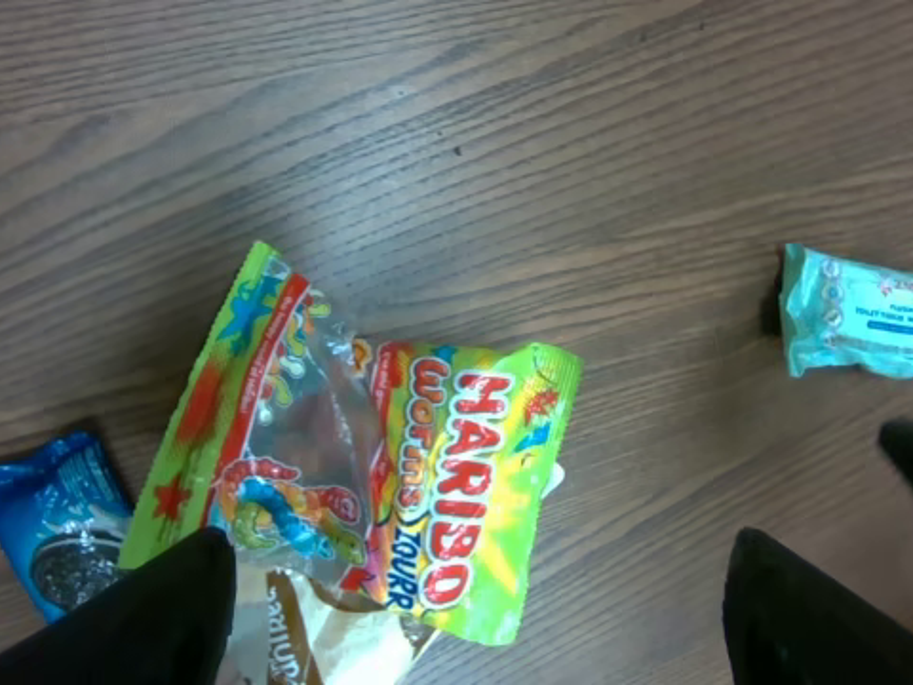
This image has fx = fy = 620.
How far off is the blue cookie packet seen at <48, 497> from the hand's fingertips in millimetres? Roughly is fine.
264 mm from the fingertips.
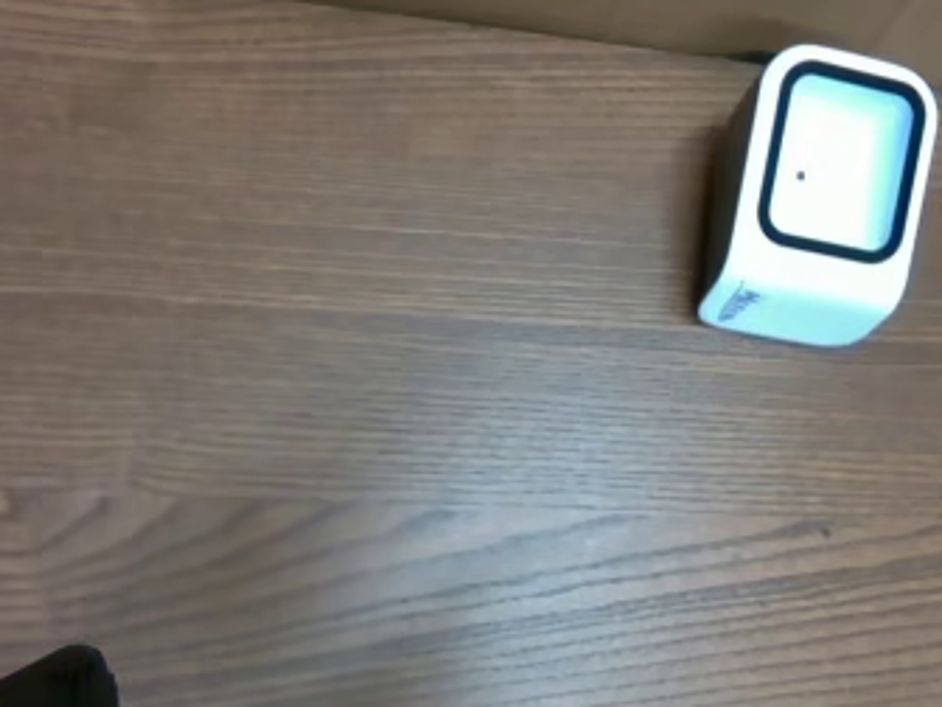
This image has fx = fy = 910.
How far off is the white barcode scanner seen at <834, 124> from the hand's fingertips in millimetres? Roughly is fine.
372 mm from the fingertips.
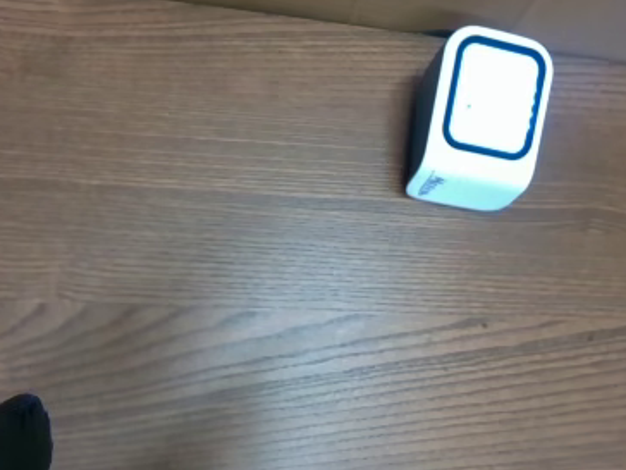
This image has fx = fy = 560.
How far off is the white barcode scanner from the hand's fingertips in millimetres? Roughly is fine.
367 mm from the fingertips.
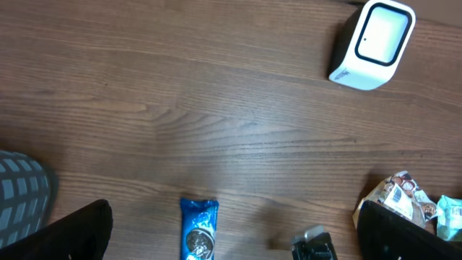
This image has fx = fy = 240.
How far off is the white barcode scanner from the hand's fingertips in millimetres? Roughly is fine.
393 mm from the fingertips.
